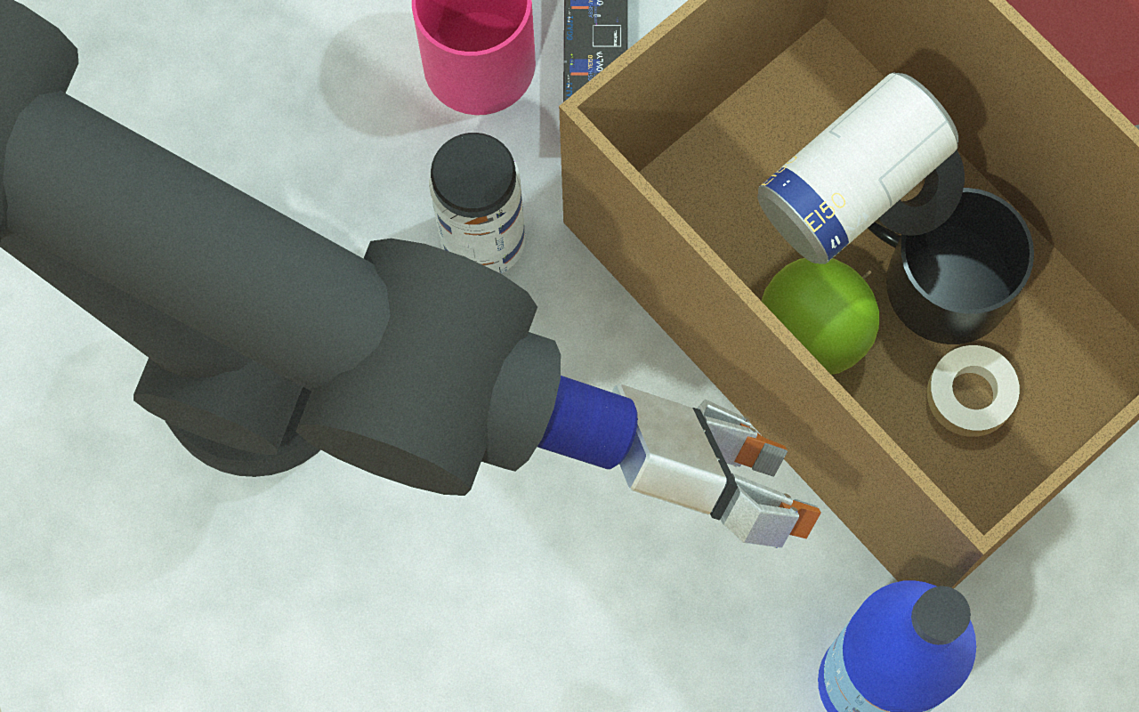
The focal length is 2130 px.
For the roll of tape seen at (984,368), the width is 0.06 m.
The camera is separated from the mug seen at (960,270) by 1.53 m.
Between the roll of tape seen at (984,368) and the bottle seen at (900,651), the greater distance from the camera belongs to the roll of tape.
